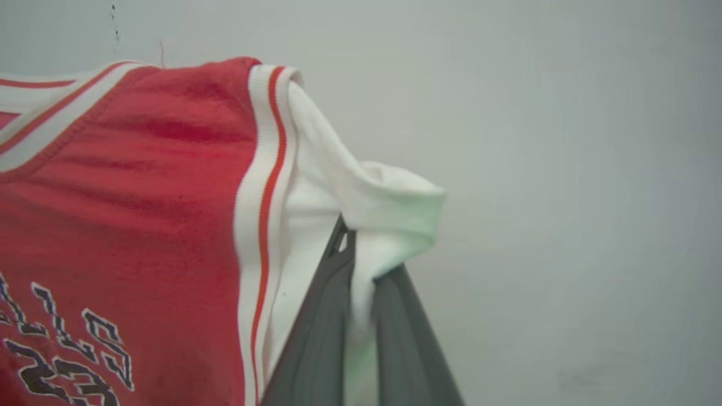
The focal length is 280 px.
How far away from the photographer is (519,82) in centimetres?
28.6

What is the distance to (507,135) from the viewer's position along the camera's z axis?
30.2 centimetres

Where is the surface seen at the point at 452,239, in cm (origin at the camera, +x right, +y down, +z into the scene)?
(11.6, 5.0, 34.4)

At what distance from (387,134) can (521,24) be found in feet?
0.568

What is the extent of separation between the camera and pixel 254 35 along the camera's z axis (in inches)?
11.93

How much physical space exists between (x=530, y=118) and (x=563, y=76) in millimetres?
51

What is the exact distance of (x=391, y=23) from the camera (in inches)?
11.35

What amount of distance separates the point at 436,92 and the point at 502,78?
69 millimetres

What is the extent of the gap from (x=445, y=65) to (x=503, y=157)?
12.0 centimetres

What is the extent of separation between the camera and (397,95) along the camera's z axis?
307mm

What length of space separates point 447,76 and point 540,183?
0.161 m

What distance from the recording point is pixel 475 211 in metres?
0.331

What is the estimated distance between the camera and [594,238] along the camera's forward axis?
1.054ft

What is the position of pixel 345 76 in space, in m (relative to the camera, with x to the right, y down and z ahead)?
(-0.016, -0.136, 0.306)

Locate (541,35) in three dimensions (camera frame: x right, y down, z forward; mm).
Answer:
(185, -166, 273)

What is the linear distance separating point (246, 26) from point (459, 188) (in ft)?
0.996

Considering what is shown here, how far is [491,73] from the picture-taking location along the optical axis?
0.288 meters

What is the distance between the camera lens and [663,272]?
1.088ft
